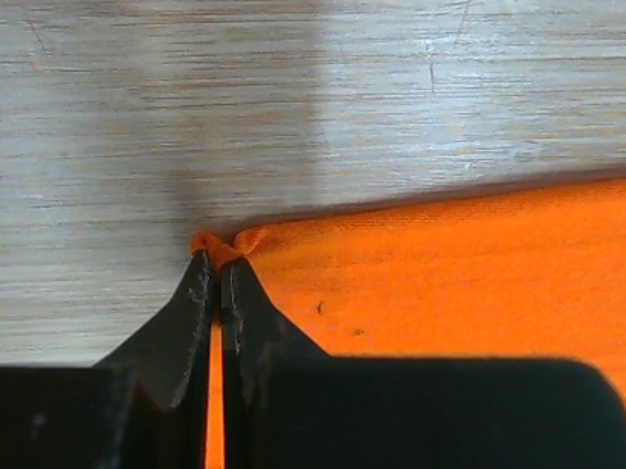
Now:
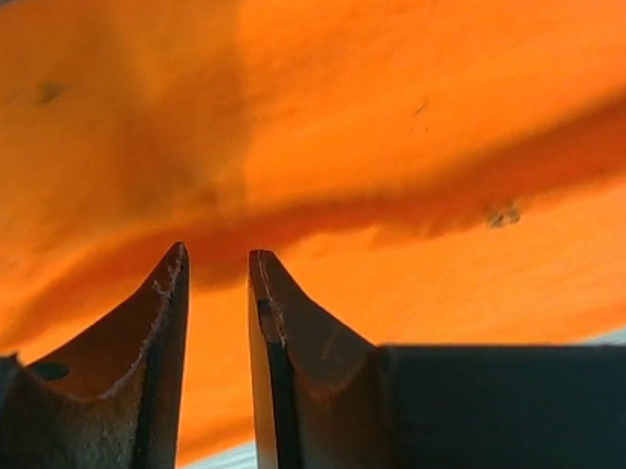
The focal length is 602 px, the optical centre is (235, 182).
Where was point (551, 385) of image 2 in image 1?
on the gripper
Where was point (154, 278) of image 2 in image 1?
on the gripper
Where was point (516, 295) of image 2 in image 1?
out of view
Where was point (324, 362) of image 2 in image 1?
on the gripper
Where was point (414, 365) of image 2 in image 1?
on the gripper
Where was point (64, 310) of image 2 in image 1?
out of view
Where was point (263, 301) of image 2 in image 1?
on the gripper
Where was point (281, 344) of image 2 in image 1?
on the gripper
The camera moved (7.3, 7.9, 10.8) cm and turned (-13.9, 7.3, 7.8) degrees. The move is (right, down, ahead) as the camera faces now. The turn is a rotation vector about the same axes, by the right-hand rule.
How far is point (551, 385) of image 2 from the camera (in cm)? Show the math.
Same point in image 1: it moves with the camera, so can't triangulate
Depth by eye ≈ 3.3 cm
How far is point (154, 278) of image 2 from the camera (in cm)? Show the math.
Same point in image 1: it moves with the camera, so can't triangulate
Depth by eye ≈ 11.9 cm
